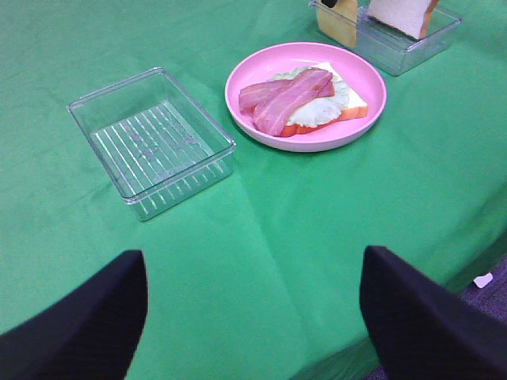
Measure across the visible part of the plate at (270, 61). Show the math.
True span ≈ 20.8 cm
Opposite edges: (225, 96), (386, 96)
Apparent span = 386 - 225 = 161 px
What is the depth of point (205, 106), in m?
0.55
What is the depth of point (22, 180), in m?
0.47
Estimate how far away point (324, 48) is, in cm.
57.5
